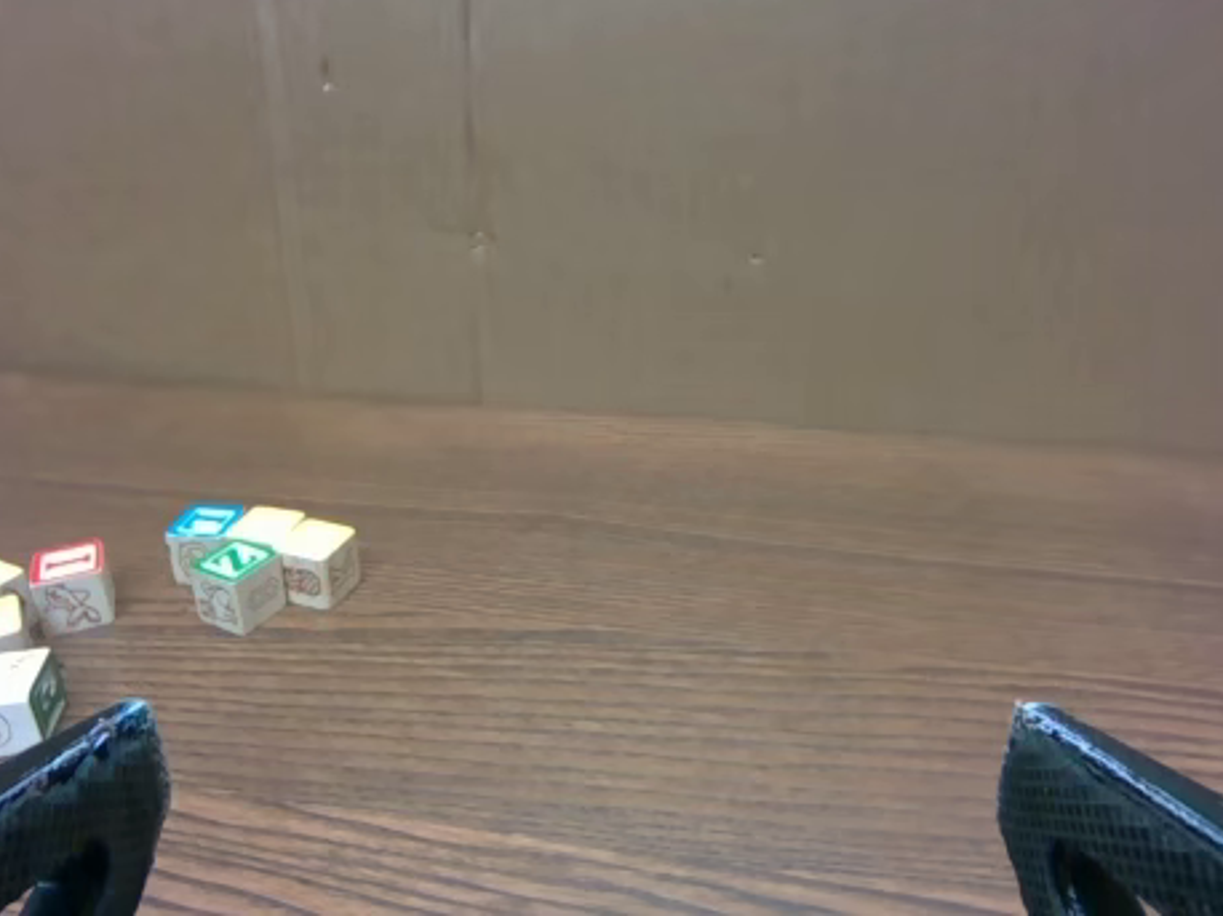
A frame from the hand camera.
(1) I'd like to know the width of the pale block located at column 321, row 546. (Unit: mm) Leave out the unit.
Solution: 35
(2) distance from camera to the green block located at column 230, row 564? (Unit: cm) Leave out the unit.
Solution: 40
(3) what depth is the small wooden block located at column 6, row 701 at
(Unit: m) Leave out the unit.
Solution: 0.32
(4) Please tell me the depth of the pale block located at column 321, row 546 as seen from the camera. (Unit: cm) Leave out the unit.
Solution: 42
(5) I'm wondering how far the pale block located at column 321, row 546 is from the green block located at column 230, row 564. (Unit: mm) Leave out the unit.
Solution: 42
